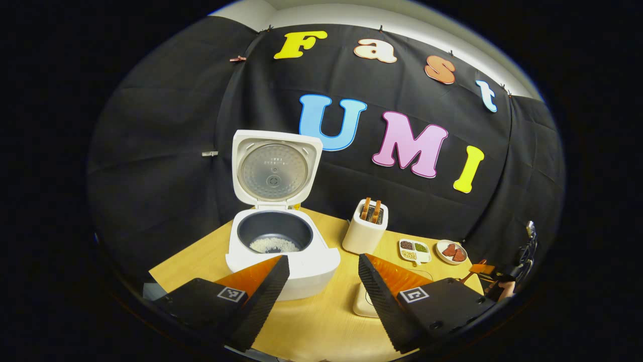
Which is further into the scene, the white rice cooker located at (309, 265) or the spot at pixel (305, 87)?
spot at pixel (305, 87)
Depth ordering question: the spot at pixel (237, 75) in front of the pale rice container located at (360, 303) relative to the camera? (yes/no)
no
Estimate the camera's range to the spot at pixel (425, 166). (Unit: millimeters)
664
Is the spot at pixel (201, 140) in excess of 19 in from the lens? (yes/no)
yes
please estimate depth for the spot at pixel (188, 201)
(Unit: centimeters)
67.8
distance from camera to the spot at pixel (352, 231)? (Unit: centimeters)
52.3
